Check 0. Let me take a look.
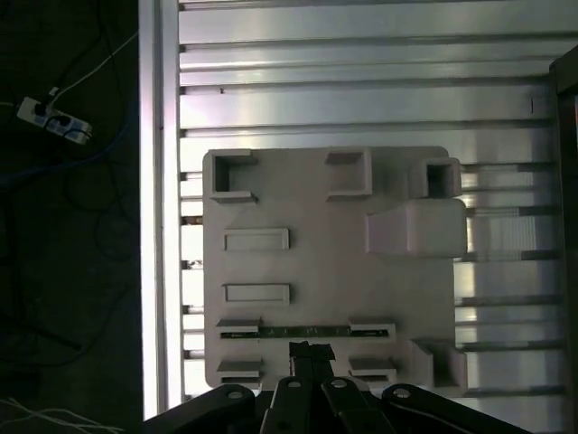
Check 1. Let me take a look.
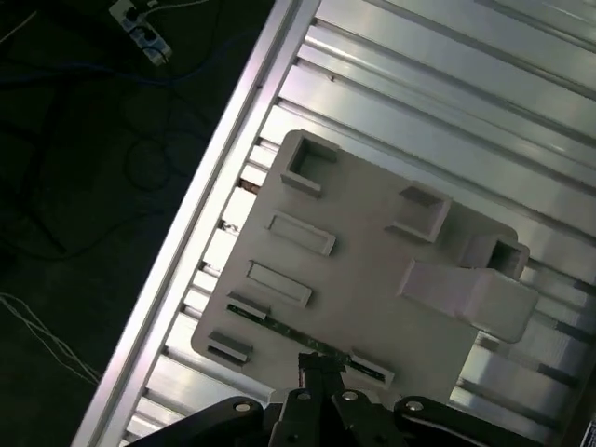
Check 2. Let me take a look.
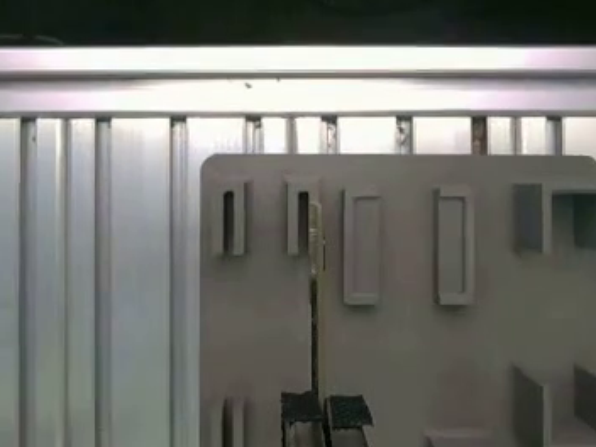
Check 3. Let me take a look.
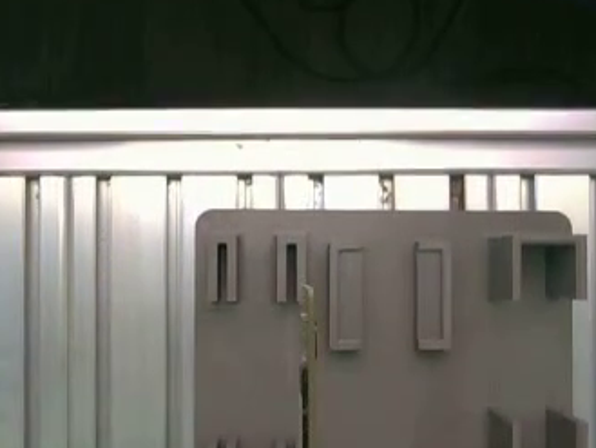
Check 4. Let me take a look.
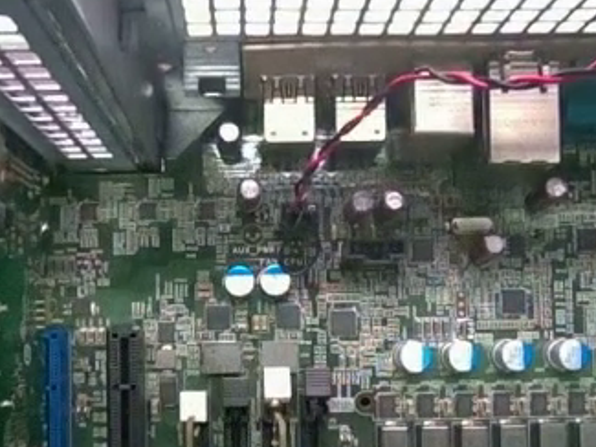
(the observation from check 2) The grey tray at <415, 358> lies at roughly 35cm from the camera.
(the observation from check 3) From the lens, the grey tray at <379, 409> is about 39cm away.
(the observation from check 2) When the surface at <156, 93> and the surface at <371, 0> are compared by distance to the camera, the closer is the surface at <156, 93>.
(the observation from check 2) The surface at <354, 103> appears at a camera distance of 35cm.
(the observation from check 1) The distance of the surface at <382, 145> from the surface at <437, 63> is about 9cm.
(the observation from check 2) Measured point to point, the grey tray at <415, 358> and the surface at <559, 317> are 8cm apart.
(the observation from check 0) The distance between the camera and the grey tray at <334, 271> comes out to 31cm.
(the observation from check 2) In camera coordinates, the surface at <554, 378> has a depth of 36cm.
